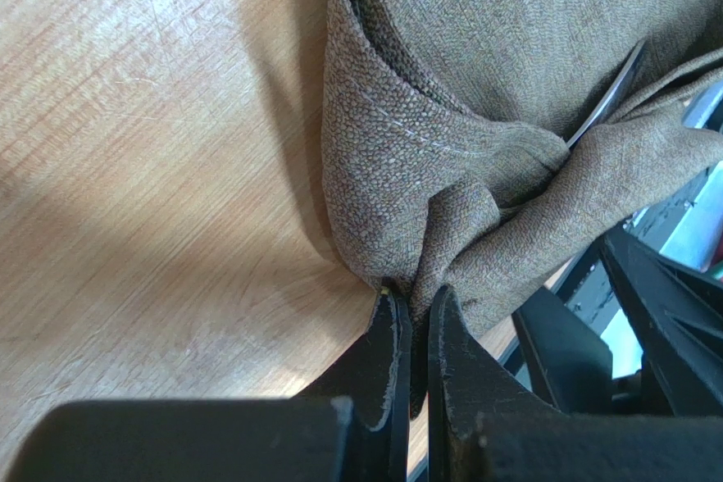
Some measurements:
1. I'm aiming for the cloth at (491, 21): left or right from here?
right
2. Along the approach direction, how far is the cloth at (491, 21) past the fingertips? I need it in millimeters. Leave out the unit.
42
